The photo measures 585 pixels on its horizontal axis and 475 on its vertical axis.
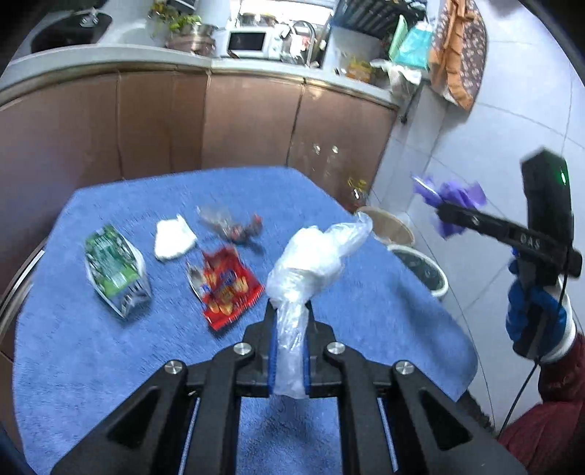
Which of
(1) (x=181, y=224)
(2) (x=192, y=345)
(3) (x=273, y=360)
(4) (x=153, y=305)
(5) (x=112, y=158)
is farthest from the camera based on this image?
(5) (x=112, y=158)

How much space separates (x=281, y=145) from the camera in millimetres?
994

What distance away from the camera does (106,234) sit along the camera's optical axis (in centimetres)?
21.1

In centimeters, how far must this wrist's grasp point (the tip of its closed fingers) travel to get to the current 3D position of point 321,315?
13.0

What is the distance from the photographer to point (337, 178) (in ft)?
3.54

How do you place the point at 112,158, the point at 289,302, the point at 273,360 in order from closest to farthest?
the point at 273,360, the point at 289,302, the point at 112,158

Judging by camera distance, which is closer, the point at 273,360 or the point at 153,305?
the point at 273,360

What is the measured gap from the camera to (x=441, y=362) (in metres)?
0.21

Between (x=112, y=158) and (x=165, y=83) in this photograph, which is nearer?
(x=112, y=158)

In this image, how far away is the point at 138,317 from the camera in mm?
192

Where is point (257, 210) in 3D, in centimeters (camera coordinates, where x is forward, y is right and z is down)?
(38.9, -5.7, -6.3)

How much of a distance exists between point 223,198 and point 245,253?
150 mm

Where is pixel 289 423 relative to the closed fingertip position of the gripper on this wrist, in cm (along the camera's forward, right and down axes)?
(1.8, 0.0, 11.8)

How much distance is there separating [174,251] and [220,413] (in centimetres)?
26.0

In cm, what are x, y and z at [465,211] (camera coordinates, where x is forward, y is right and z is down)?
(14.8, 15.2, -3.0)

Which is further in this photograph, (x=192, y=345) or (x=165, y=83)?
(x=165, y=83)

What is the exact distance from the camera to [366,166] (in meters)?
1.02

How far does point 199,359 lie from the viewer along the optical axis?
0.18m

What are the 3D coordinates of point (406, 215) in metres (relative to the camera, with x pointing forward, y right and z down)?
(0.948, 0.546, -0.142)

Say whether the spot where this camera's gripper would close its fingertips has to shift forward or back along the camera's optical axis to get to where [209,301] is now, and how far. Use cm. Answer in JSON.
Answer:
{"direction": "forward", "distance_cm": 7.4}

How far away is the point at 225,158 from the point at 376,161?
75.8 cm

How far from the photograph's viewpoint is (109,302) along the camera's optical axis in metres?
0.16

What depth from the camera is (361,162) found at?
101.1 cm

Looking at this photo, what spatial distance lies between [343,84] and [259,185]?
2.366 feet

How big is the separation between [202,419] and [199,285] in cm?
20.6

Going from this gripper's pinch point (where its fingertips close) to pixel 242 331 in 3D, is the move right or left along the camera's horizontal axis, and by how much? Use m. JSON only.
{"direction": "left", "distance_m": 0.047}

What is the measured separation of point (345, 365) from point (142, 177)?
2.524 ft
